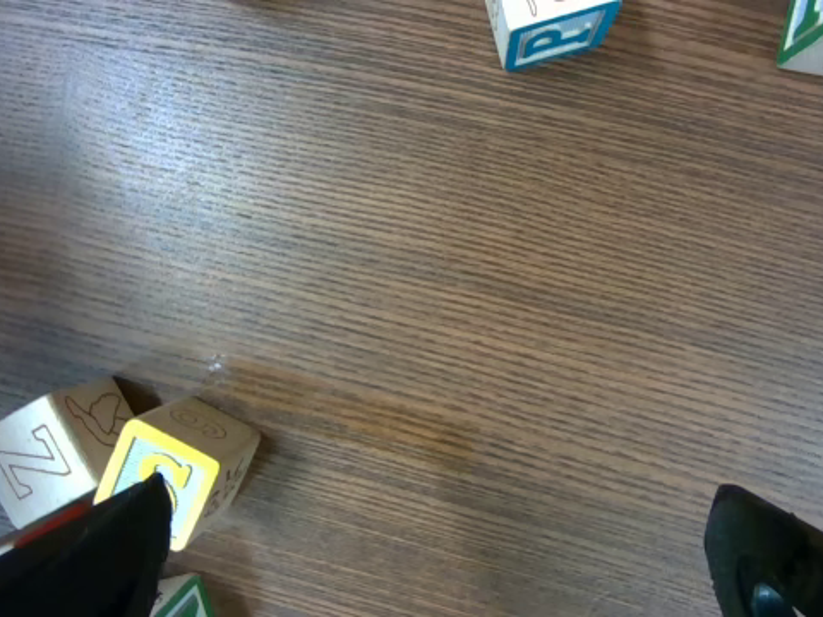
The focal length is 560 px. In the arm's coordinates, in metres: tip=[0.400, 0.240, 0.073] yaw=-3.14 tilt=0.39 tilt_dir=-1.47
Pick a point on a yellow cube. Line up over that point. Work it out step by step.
Yellow cube: pixel (177, 472)
Spot straight below the gripper: (449, 406)
Error right in the image ~ -0.074 m
Error up in the image ~ -0.014 m
Image right, in the arm's axes = (cos(yaw), sin(yaw)) = (cos(-3.14), sin(-3.14)) = (-1.000, -0.002)
Image up, in the arm's axes = (-sin(yaw), cos(yaw)) = (0.002, -1.000)
Move = error right * image right + error up * image up = -0.074 * (-1.000, -0.002) + (-0.014) * (0.002, -1.000) = (0.074, 0.014) m
Target = tip + move = (0.400, 0.240) + (0.074, 0.014) = (0.474, 0.254) m
Distance to move = sqrt(0.074**2 + 0.014**2) = 0.075 m
Lined up to begin with (within 0.02 m)? 0.075 >= 0.02, so no
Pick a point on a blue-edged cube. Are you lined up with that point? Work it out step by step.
Blue-edged cube: pixel (552, 28)
Spot straight below the gripper: (449, 406)
Error right in the image ~ 0.026 m
Error up in the image ~ 0.106 m
Image right, in the arm's axes = (cos(yaw), sin(yaw)) = (cos(-3.14), sin(-3.14)) = (-1.000, -0.002)
Image up, in the arm's axes = (-sin(yaw), cos(yaw)) = (0.002, -1.000)
Move = error right * image right + error up * image up = 0.026 * (-1.000, -0.002) + 0.106 * (0.002, -1.000) = (-0.026, -0.106) m
Target = tip + move = (0.400, 0.240) + (-0.026, -0.106) = (0.374, 0.134) m
Distance to move = sqrt((-0.026)**2 + (-0.106)**2) = 0.109 m
Lined up (within 0.02 m)? 0.109 >= 0.02, so no
